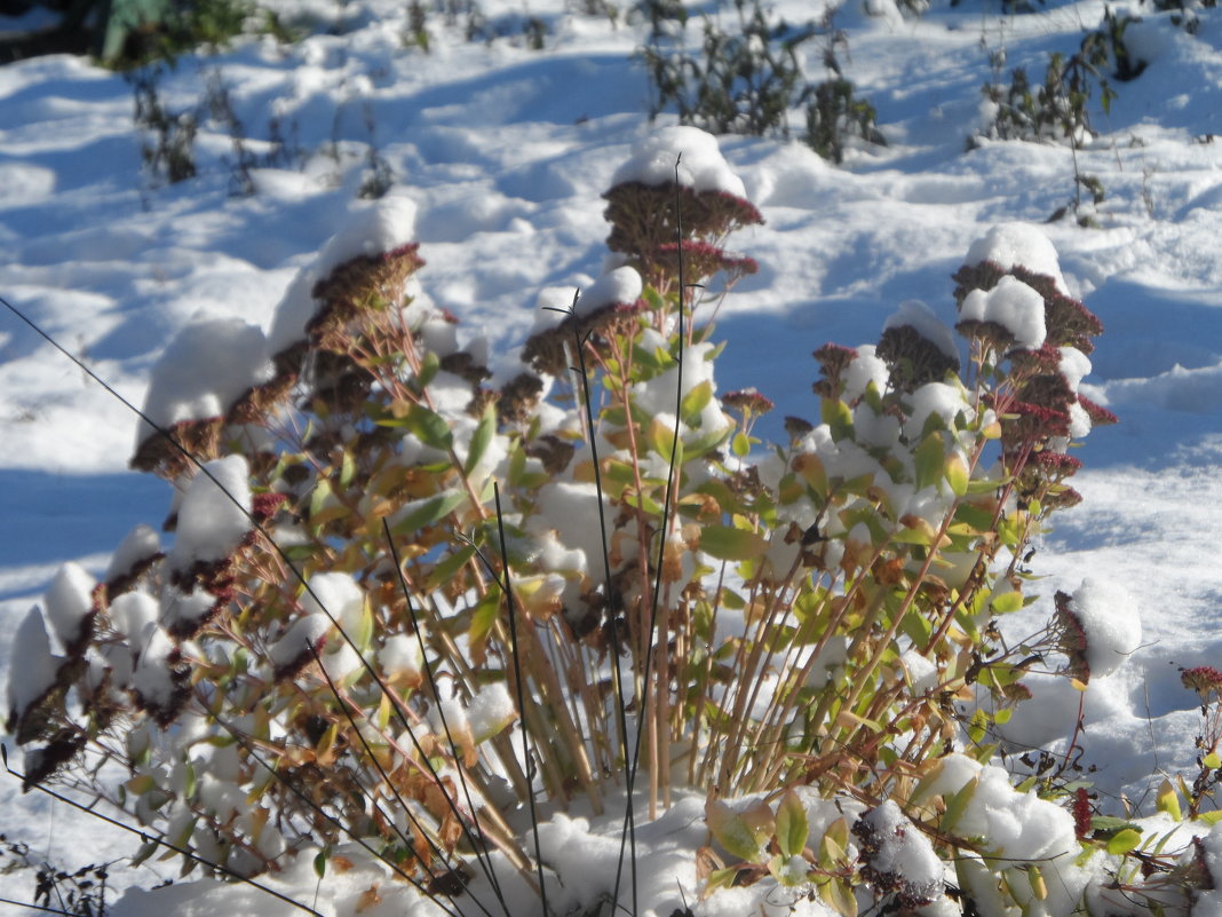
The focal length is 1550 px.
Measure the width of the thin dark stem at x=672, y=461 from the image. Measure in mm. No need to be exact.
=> 5 millimeters
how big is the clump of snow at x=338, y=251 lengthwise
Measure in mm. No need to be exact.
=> 136 millimeters
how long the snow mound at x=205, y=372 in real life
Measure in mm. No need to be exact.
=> 113 millimeters
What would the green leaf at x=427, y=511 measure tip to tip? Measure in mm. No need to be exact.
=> 52 millimeters
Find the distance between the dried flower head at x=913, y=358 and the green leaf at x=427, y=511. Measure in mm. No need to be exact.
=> 374 millimeters
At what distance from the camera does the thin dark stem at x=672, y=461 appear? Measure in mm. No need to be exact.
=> 989 millimeters
